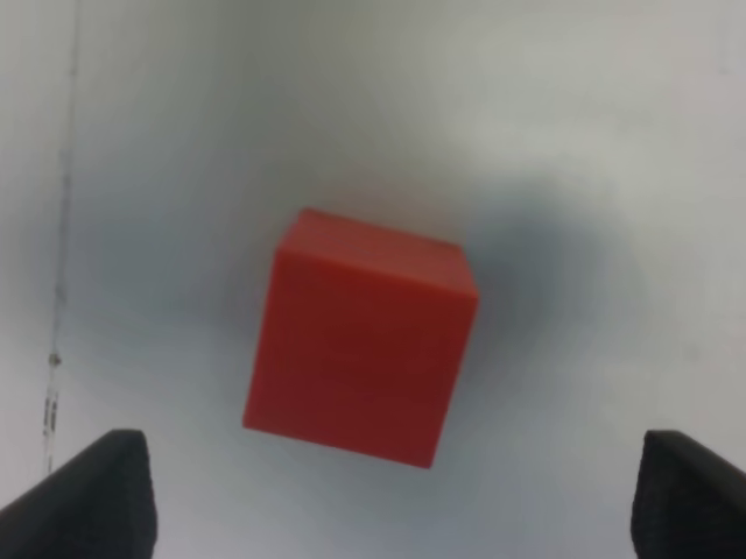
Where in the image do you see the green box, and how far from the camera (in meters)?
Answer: Not visible.
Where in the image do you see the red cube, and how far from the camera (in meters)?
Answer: 363,337, 0.144 m
